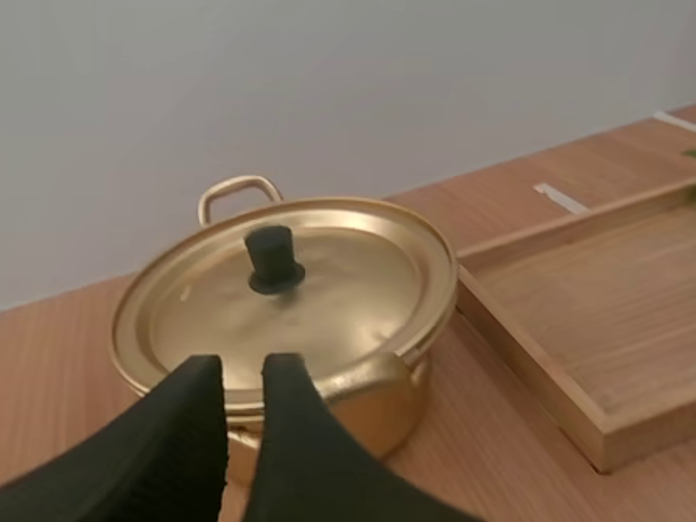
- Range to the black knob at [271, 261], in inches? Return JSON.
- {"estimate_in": 11.0}
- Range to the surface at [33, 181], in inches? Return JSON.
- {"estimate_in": 17.0}
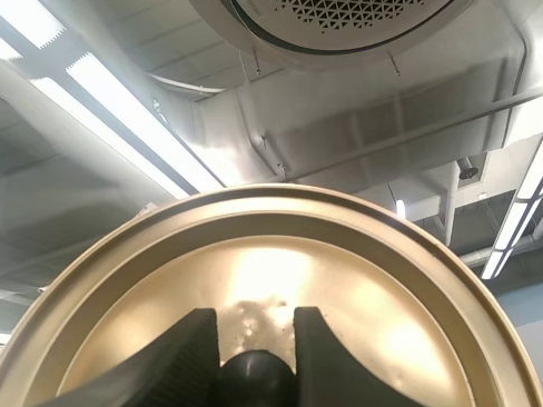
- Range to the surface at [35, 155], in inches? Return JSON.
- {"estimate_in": 112.9}
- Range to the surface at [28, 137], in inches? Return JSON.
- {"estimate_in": 107.4}
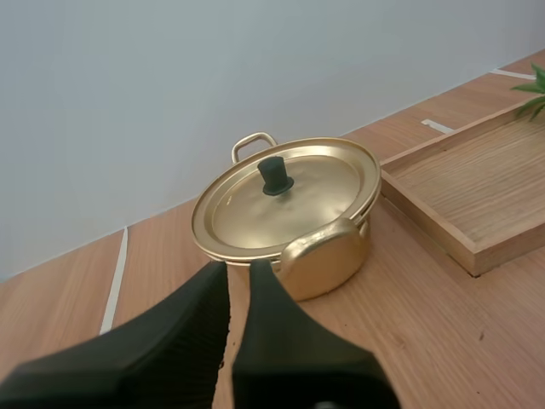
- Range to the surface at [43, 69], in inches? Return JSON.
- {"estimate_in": 14.6}
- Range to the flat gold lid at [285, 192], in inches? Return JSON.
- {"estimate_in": 10.9}
